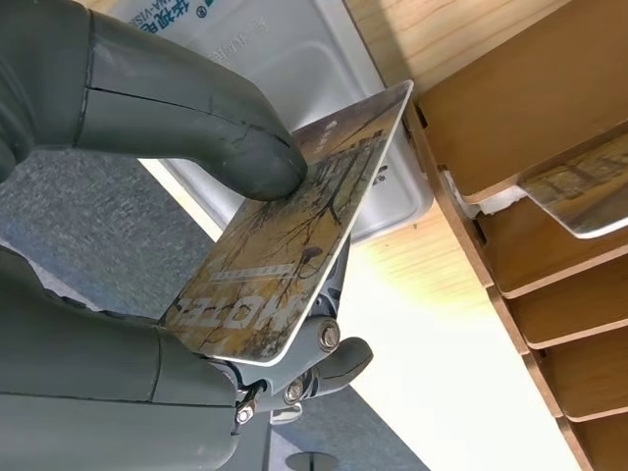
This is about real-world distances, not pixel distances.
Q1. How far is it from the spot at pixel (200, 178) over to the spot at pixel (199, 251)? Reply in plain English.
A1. As the crow flies, the spot at pixel (200, 178) to the spot at pixel (199, 251) is 1198 mm.

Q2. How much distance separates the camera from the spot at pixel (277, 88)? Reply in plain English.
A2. Along the camera's viewing axis, the spot at pixel (277, 88) is 149 mm out.

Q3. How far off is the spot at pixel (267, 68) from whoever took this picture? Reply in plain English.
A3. The distance between the camera and the spot at pixel (267, 68) comes out to 145 mm.

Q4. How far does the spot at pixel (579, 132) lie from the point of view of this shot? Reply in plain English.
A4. From the viewpoint of this photo, the spot at pixel (579, 132) is 112 mm away.

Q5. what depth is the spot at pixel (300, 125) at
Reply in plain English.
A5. The camera sees the spot at pixel (300, 125) at a depth of 157 mm.

